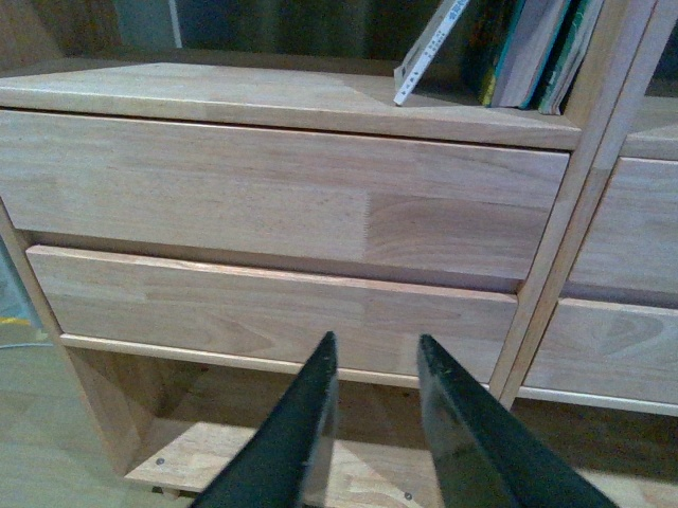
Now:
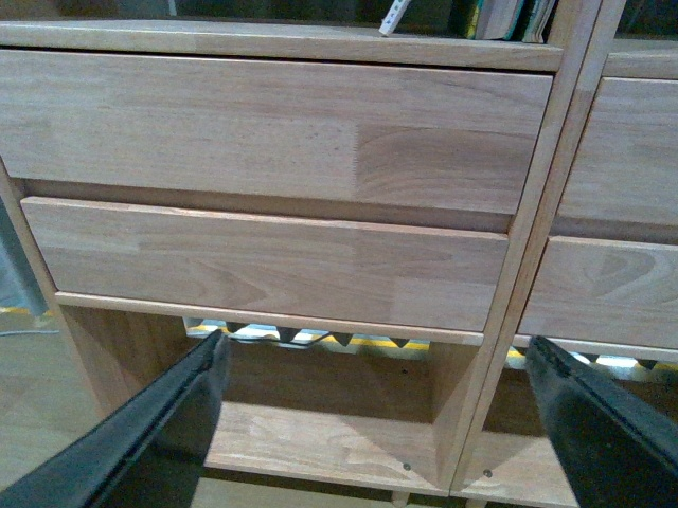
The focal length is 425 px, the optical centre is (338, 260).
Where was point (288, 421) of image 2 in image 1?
hidden
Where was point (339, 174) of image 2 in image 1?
[350, 237]
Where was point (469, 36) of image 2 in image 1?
[485, 103]
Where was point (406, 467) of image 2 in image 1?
[407, 496]
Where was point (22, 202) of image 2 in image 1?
[28, 252]
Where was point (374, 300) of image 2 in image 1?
[381, 352]
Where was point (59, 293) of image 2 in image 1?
[65, 336]
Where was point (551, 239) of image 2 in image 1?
[560, 303]
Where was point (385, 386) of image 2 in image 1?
[386, 410]
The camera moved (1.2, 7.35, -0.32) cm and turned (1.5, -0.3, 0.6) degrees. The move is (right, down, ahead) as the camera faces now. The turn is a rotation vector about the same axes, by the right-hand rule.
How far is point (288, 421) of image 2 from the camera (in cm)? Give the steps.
In image 1: hidden, so can't triangulate
Depth ≈ 79.4 cm
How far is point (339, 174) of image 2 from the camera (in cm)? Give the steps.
In image 1: (350, 237)
Lens distortion: small
Corrected for the turn = (350, 237) rotated by (-1.5, 0.3, -0.6) degrees = (352, 248)
Disparity in y = 248 - 174 = 74 px
Pixels from centre = 248 - 260 = -12 px
Depth = (focal length × move down - pixels from centre × move ahead) / disparity = (425 × 7.35 - (-12) × (-0.32)) / 74 = (3123.75 - 3.84) / 74 = 3119.91 / 74 = 42.2 cm
